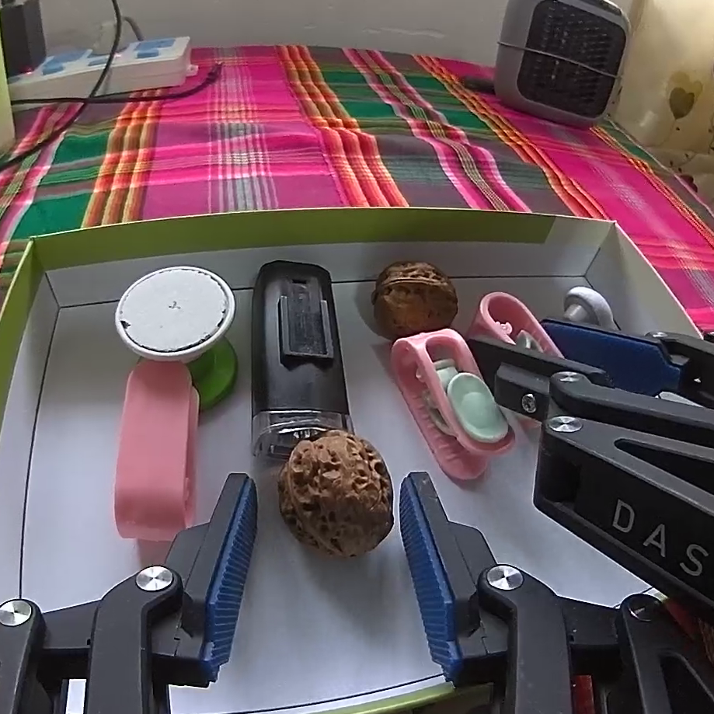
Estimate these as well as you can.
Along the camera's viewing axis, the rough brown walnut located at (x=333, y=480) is 106 mm out.
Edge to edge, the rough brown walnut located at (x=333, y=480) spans 27 mm.
